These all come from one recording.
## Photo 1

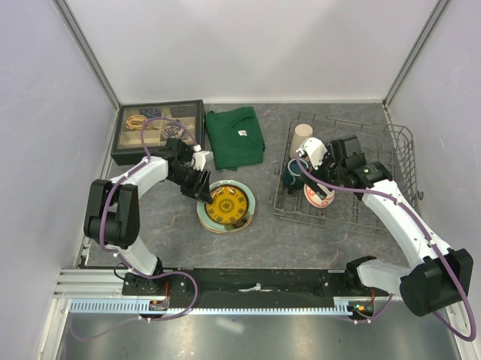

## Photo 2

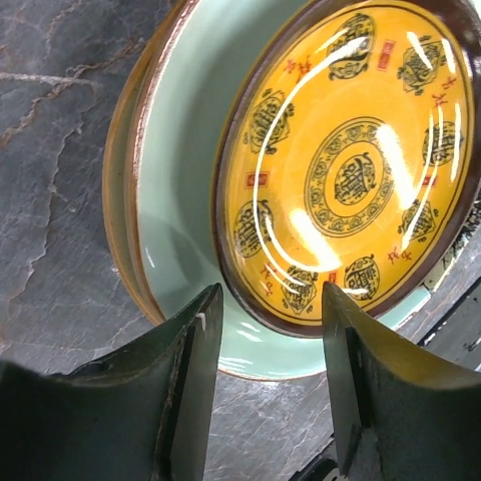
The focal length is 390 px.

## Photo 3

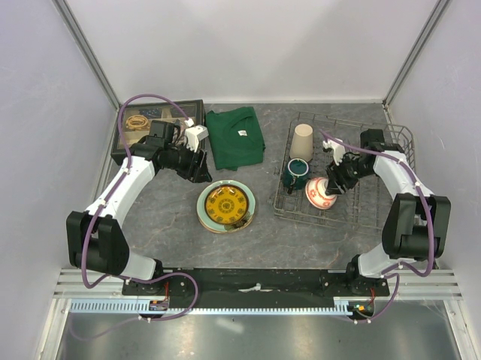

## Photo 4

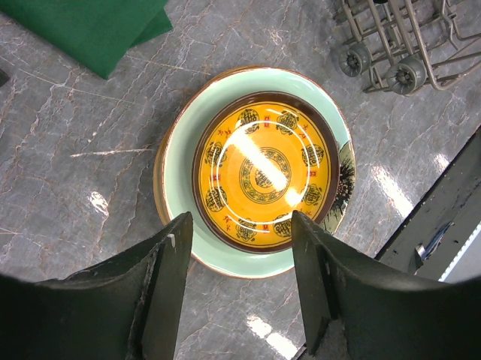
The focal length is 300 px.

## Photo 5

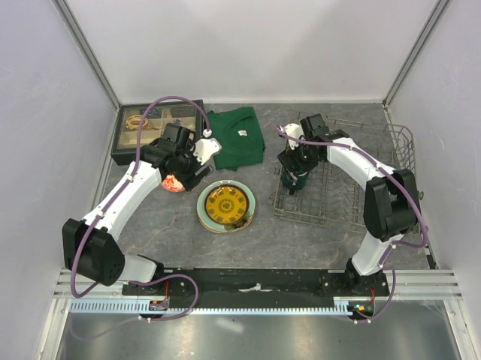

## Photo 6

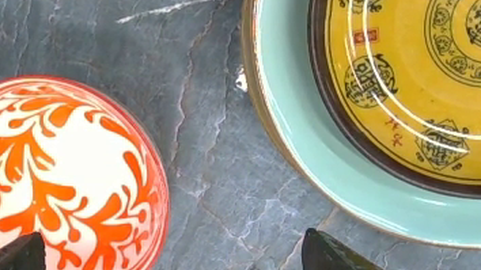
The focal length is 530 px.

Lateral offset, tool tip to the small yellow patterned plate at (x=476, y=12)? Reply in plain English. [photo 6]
Looks like 12.3 cm to the right.
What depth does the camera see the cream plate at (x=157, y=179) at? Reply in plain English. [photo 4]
24.6 cm, roughly.
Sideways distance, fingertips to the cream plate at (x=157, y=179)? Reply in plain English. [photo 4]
About 7.1 cm to the left, I think.
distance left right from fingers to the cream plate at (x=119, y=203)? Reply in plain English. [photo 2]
Close to 4.7 cm to the left.
